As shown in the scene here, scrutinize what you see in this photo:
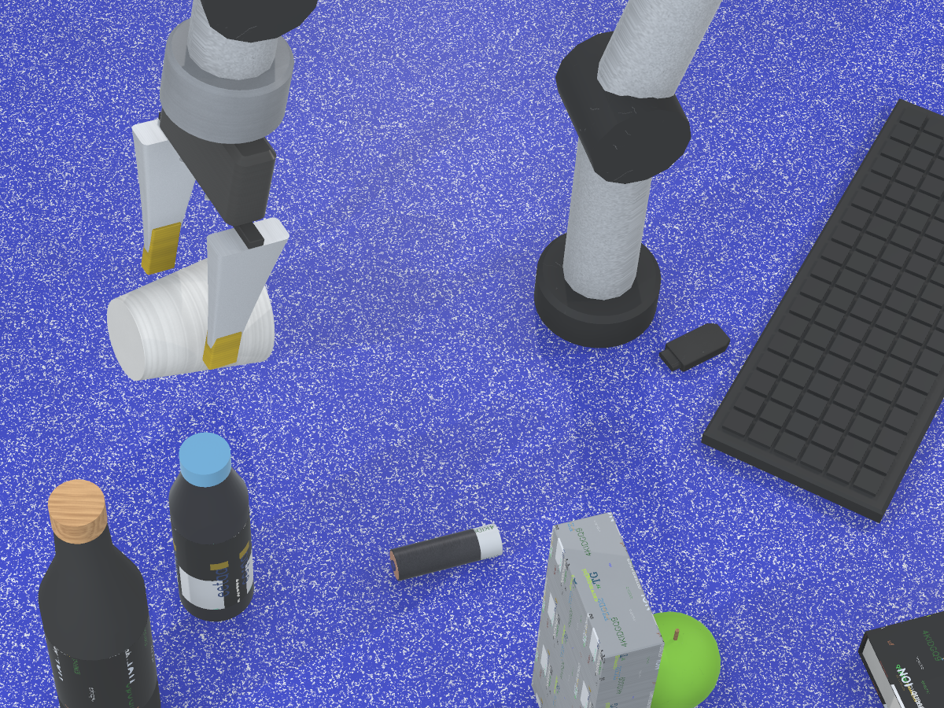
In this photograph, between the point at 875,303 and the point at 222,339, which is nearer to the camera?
the point at 222,339

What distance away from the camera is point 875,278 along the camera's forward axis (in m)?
1.60

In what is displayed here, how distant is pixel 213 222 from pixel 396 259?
0.445ft

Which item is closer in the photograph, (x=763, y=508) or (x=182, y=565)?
(x=182, y=565)

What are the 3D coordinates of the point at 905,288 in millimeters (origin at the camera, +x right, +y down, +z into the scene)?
(305, -46, 1596)

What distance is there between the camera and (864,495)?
4.894 ft

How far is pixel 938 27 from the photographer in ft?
5.84

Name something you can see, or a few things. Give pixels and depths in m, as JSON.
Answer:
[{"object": "cup", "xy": [178, 326], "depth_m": 1.438}, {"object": "bottle", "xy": [94, 609], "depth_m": 1.249}]

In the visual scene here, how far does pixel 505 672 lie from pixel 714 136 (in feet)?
1.60

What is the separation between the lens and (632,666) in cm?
123.3

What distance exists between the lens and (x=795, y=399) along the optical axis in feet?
5.03

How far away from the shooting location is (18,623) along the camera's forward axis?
4.664ft

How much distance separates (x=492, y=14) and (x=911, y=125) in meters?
0.33

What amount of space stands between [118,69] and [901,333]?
24.26 inches

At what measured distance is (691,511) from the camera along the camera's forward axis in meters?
1.50

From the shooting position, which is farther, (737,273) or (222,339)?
(737,273)

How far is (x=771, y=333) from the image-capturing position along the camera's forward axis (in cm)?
157.0

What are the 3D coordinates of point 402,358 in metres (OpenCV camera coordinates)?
(-0.048, 0.003, 1.560)
